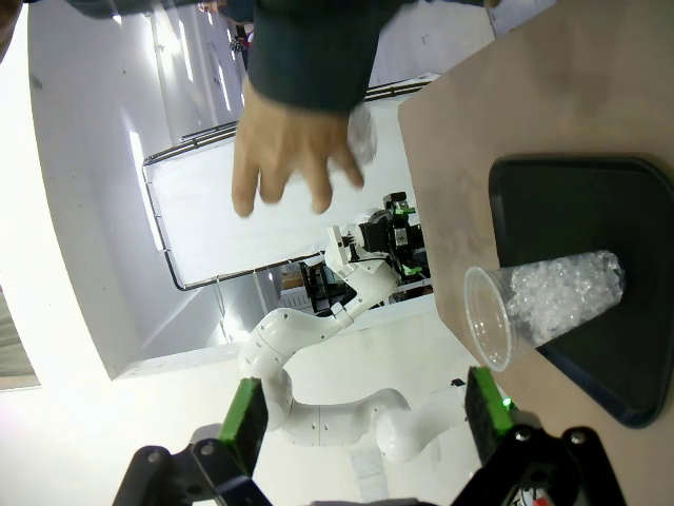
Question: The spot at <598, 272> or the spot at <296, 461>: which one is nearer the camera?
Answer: the spot at <598, 272>

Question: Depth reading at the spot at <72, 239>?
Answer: 1.92 meters

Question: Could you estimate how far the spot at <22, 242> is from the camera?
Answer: 1.72 meters

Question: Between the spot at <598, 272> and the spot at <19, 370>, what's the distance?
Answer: 3.34 meters

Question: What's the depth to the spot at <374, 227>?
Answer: 0.68 meters

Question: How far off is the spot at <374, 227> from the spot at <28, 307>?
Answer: 2.31 meters

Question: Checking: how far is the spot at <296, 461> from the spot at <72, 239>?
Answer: 1.95 meters

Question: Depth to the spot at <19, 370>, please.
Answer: 2.08 meters

